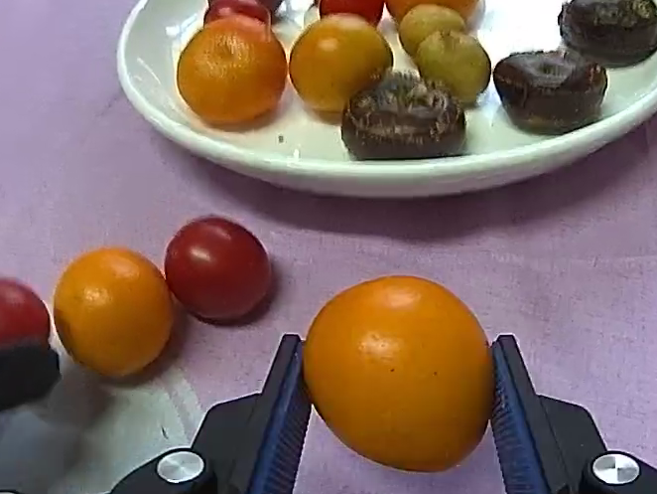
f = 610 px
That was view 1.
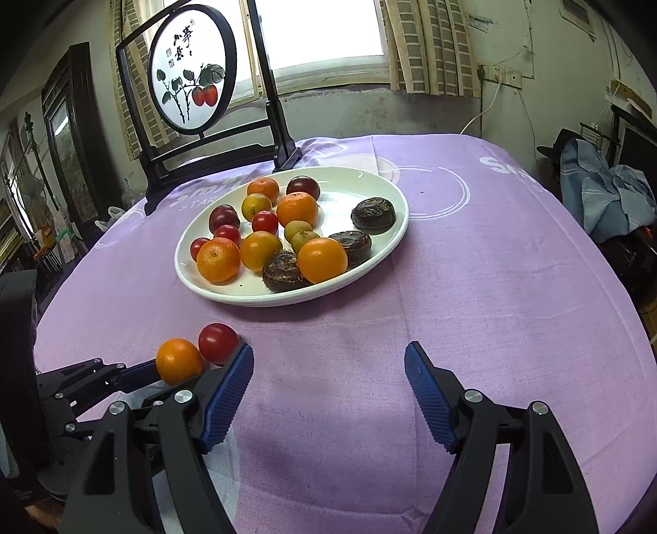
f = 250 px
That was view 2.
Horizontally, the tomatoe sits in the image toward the left.
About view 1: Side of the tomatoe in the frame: left.
